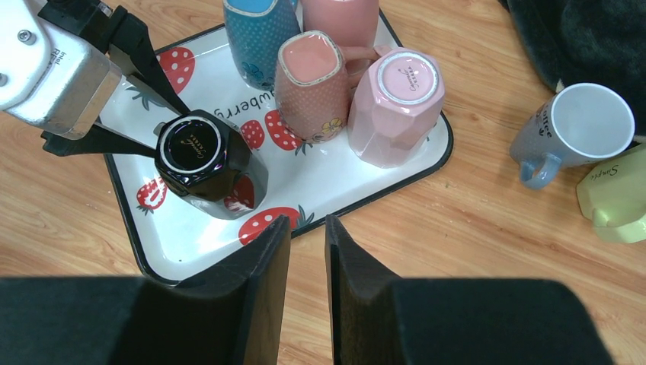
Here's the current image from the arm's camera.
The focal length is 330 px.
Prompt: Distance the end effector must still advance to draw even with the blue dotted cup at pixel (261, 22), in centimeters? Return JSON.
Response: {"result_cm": 21.3}

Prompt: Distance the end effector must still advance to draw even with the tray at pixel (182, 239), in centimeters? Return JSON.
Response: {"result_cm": 9.2}

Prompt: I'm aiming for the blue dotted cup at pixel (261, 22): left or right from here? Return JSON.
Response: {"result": "left"}

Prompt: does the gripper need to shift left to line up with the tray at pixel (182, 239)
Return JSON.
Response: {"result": true}

